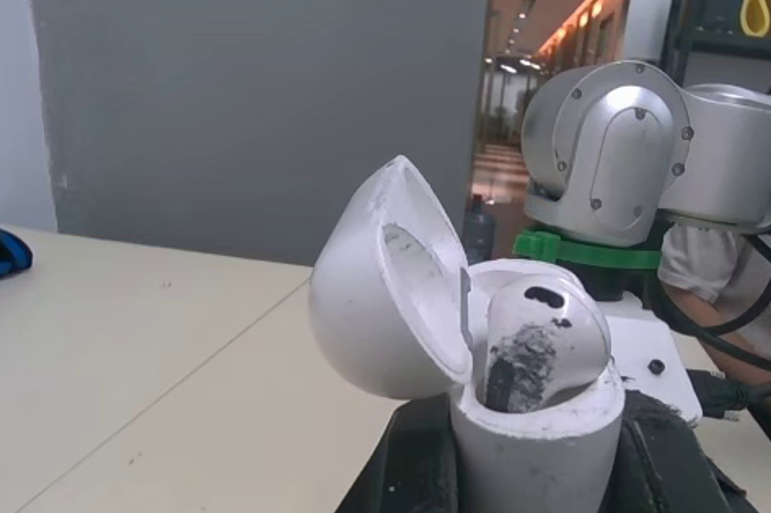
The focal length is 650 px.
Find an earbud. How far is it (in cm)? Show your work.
Position in the image: (548, 331)
Opposite edges: (546, 404), (551, 275)
Span in the image = √((551 − 546)² + (404 − 275)²) = 129 px
Actual span ≈ 1.6 cm
Distance from the camera = focal length × actual span ÷ span in the image = 650 × 1.6 ÷ 129 = 8.1 cm
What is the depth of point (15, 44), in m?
0.750
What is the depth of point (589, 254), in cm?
27.8
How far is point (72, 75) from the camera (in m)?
0.771
